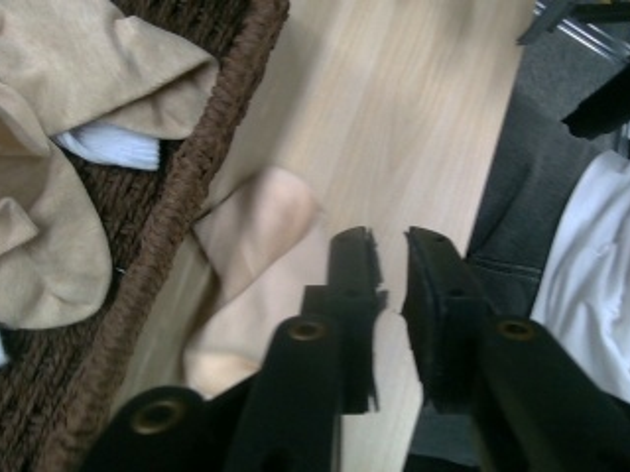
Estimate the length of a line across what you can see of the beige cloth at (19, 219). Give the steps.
Real size ~ 10.5 cm
Endpoints: (19, 97), (19, 327)
Size in the image = 327 - 97 = 230 px
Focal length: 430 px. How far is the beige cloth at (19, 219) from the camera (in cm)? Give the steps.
Depth = focal length * real size / size in the image = 430 * 10.5 / 230 = 19.6 cm
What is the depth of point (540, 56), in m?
1.13
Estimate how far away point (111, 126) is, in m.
0.21
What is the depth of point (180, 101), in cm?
22.2
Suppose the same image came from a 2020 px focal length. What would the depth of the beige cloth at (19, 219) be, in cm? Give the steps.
Depth = focal length * real size / size in the image = 2020 * 10.5 / 230 = 92.2 cm
